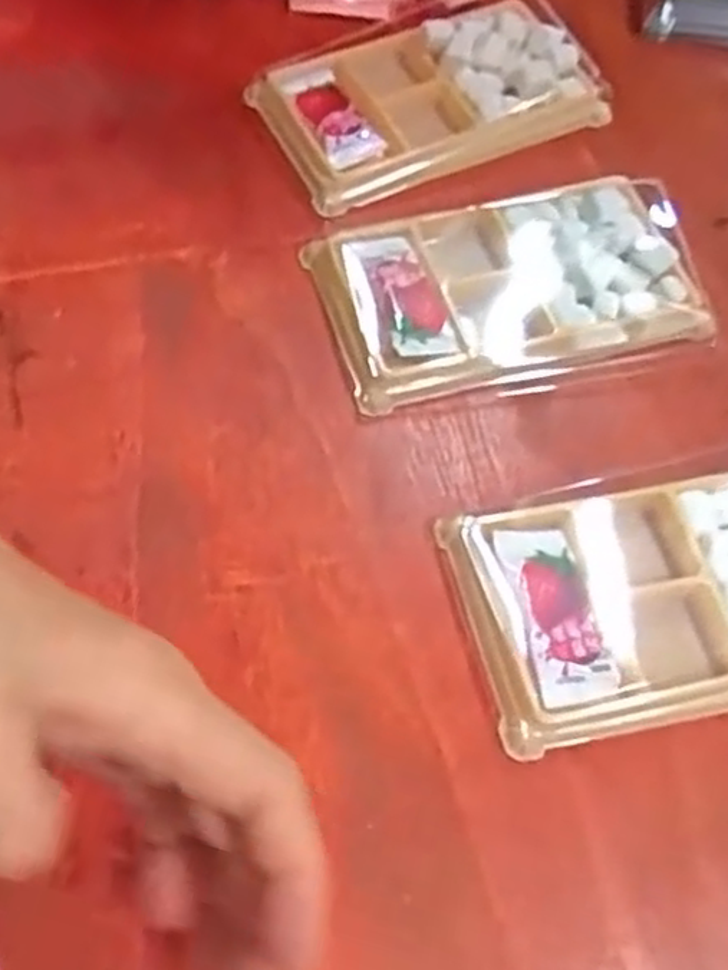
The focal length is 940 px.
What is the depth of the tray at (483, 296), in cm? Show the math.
Edge pixels: (331, 331), (690, 257)
Real span ≈ 13.6 cm
Apparent span = √((690 − 331)² + (331 − 257)²) = 367 px
Depth = focal length × real span / apparent span = 940 × 13.6 / 367 = 34.8 cm
